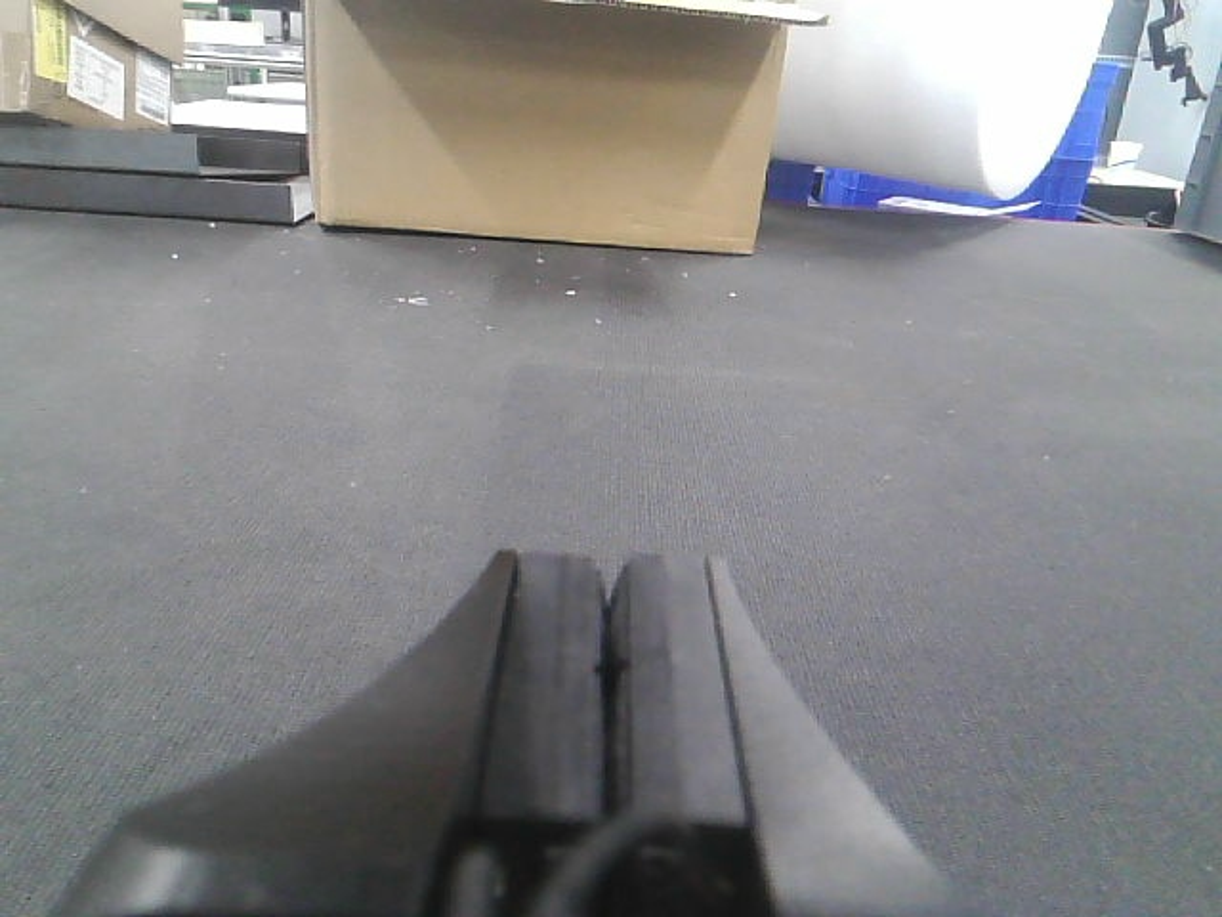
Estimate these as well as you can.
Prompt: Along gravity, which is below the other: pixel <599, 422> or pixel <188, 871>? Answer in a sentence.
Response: Pixel <599, 422> is lower.

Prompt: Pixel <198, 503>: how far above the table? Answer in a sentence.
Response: It's 0.0 in up.

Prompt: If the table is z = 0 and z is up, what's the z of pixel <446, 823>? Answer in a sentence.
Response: It's 6.1 in up.

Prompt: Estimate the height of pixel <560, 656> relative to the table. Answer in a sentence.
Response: Its height is 5.8 in.

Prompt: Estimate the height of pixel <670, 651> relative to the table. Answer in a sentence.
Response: It's 5.8 in up.

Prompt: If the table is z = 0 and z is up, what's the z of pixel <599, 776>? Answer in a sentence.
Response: It's 5.7 in up.

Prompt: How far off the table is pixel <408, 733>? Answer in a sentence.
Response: It's 5.9 in up.

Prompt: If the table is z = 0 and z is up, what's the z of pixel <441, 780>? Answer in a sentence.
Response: Its height is 6.0 in.

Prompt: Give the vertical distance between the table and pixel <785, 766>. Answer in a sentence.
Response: Its height is 5.9 in.

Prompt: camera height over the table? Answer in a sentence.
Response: It's 8.0 in up.

